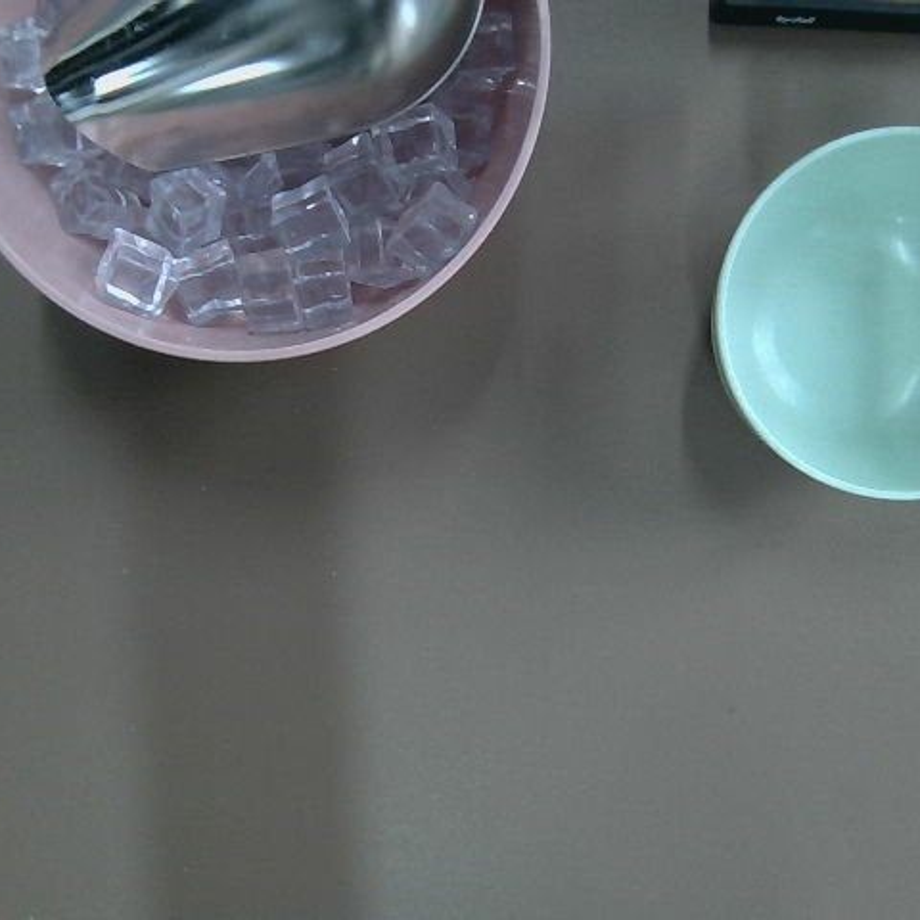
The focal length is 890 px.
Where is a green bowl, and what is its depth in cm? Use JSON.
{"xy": [878, 301], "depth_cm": 36.2}
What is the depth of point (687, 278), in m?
0.374
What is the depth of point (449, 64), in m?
0.285
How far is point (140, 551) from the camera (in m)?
0.378
